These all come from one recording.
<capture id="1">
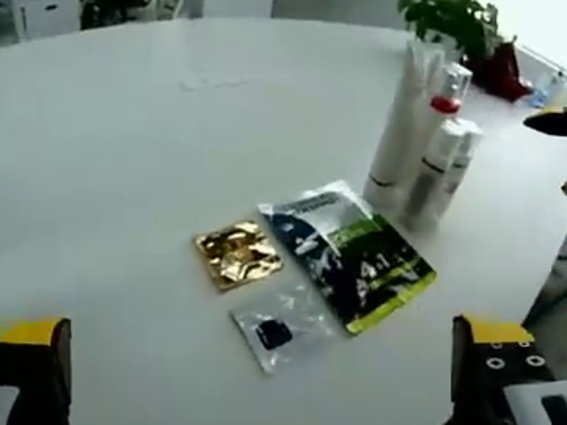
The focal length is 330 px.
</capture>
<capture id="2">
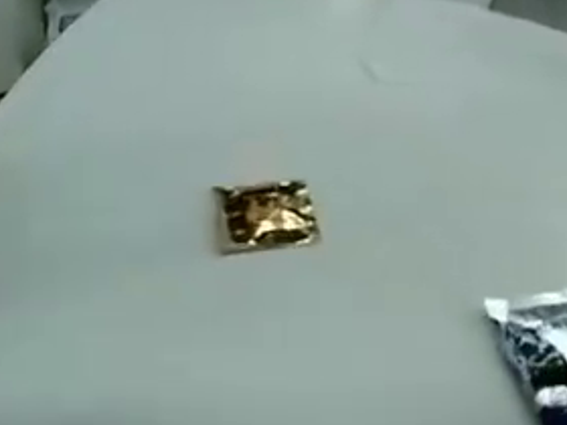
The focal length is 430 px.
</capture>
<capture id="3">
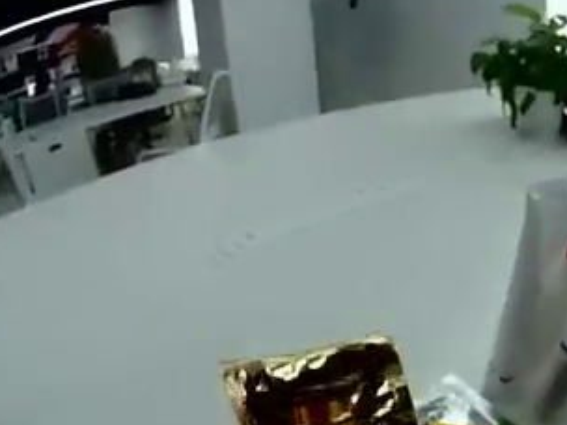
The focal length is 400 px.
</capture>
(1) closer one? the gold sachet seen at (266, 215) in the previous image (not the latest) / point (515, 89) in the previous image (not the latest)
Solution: gold sachet seen at (266, 215) in the previous image (not the latest)
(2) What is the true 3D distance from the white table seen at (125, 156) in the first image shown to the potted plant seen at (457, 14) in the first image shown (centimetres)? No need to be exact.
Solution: 100
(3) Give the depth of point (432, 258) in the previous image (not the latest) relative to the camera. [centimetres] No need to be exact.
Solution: 26
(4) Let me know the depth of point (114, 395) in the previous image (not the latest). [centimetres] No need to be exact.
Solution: 18
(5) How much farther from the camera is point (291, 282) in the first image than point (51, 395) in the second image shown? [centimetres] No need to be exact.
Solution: 10
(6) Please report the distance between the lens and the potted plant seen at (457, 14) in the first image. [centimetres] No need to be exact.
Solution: 79
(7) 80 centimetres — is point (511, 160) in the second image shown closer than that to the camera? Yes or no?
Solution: Yes.
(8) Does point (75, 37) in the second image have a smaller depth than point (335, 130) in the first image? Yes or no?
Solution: No.
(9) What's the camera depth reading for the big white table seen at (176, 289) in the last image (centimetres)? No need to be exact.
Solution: 47
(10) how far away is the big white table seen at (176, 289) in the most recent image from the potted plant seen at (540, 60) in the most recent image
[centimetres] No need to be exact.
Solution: 91
